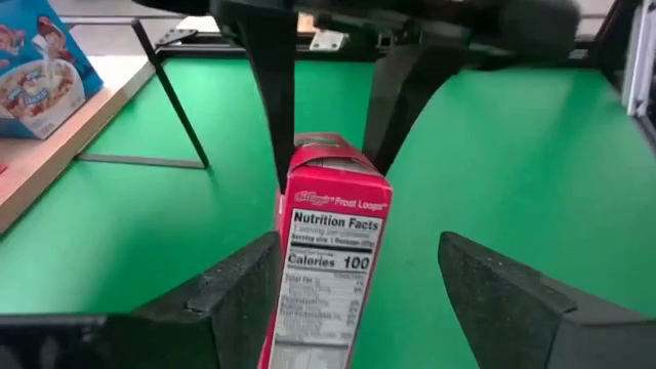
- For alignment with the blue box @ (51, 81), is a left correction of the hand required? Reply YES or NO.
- YES.
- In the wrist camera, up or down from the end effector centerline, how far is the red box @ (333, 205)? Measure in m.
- Up by 0.005 meters.
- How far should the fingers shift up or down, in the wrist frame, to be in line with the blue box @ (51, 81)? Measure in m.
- Up by 0.047 meters.
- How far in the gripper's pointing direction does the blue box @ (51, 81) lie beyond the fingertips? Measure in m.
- Roughly 0.145 meters.
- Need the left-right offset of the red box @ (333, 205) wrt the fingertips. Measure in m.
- Left by 0.009 meters.
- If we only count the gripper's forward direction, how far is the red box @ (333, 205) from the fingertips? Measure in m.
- Roughly 0.023 meters.
